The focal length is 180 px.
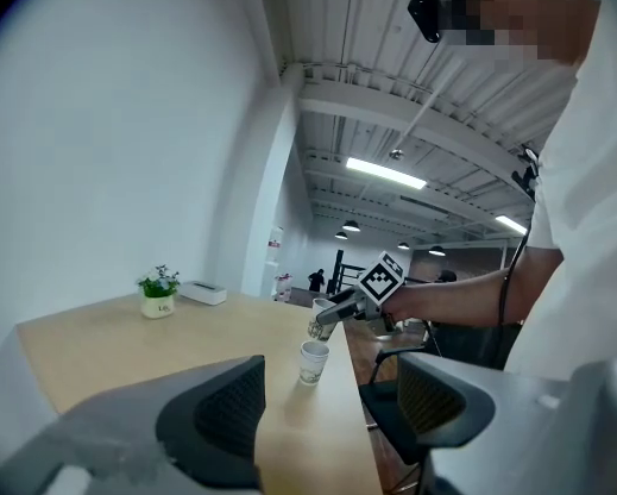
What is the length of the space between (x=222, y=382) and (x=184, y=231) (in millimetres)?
1123

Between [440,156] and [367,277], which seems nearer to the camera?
[367,277]

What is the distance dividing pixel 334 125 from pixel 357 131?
0.33 m

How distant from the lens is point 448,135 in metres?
1.39

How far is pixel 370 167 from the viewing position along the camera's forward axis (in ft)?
7.18

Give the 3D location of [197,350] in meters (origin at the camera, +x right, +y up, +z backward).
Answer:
(-0.313, -0.278, -0.415)

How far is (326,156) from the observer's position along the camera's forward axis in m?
3.03

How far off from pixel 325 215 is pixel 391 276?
4.29m

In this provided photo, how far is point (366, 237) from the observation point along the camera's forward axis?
437.2 cm

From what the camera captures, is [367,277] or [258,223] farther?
[258,223]

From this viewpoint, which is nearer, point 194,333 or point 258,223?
point 194,333

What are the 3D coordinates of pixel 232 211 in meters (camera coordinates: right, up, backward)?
(-0.571, 0.276, -1.304)

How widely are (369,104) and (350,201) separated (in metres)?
2.85

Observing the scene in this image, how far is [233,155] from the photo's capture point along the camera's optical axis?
1.25 meters

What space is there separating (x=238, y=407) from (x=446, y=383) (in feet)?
0.34

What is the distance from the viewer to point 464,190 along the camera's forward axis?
2.54m

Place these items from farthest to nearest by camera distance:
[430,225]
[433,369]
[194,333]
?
[430,225] → [194,333] → [433,369]

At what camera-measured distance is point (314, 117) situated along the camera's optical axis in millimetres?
2216

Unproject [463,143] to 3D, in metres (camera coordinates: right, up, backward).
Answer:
(1.588, 1.143, -1.374)

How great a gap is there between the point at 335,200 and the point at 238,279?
352.6cm

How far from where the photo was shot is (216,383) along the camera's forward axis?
0.07 m

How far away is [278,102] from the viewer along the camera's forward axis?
133.1 centimetres

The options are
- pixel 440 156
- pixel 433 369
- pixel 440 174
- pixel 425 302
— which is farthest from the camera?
pixel 440 174
